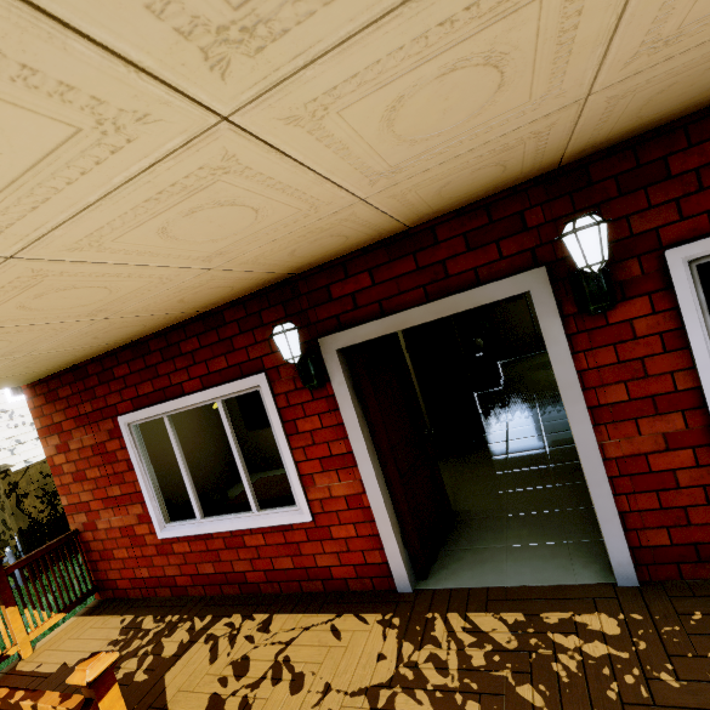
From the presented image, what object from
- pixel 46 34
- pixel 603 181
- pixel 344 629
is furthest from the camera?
pixel 344 629

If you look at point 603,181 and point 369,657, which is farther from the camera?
point 369,657

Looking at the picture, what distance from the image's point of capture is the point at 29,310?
2019mm

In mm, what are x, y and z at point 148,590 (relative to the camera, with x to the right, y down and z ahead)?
(-2371, 2704, 4576)

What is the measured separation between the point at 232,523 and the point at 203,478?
3211 millimetres

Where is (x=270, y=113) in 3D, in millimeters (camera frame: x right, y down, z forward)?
(-222, -636, 1011)

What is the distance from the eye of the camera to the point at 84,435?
4551 mm

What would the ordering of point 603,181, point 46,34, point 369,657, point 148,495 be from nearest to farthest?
point 46,34 → point 603,181 → point 369,657 → point 148,495

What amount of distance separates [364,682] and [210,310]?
308 centimetres

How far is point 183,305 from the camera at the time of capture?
306 cm

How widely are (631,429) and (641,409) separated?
0.46 feet

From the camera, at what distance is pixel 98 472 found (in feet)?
15.0

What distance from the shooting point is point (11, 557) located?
327 inches

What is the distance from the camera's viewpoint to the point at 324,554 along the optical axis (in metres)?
3.57

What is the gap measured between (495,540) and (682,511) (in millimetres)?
1525

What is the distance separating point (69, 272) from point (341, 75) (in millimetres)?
1436

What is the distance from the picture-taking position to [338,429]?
331 cm

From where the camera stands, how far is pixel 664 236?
2.27 meters

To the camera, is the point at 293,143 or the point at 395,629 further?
the point at 395,629

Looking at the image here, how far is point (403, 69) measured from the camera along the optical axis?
3.27 ft

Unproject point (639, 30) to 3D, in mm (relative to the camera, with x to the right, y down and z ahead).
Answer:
(865, -987, 1145)

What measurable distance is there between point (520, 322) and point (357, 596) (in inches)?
402

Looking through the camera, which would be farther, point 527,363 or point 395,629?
point 527,363
